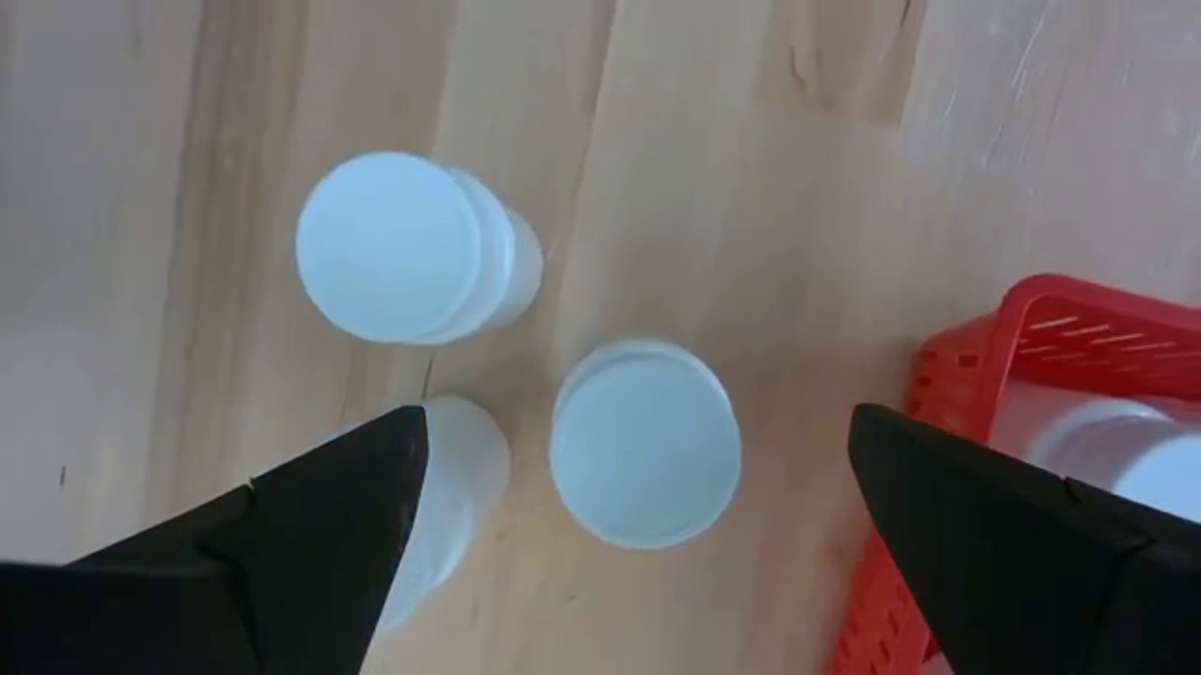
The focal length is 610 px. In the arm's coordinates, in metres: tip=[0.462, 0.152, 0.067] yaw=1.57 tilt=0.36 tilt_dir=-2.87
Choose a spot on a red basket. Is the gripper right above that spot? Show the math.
Red basket: at (1081, 336)
Spot straight below the gripper: (656, 433)
Error right in the picture ≈ 0.098 m
Error up in the picture ≈ 0.017 m
Picture right, in the arm's axes = (cos(yaw), sin(yaw)) = (cos(1.57), sin(1.57)) = (0.001, 1.000)
Picture up, in the arm's axes = (-sin(yaw), cos(yaw)) = (-1.000, 0.001)
Move = error right × picture right + error up × picture up = 0.098 × (0.001, 1.000) + 0.017 × (-1.000, 0.001) = (-0.017, 0.098) m
New position = tip + move = (0.462, 0.152) + (-0.017, 0.098) = (0.445, 0.250) m
Distance to move = √((-0.017)² + 0.098²) = 0.099 m
Lined up (within 0.02 m)? 0.099 ≥ 0.02, so no
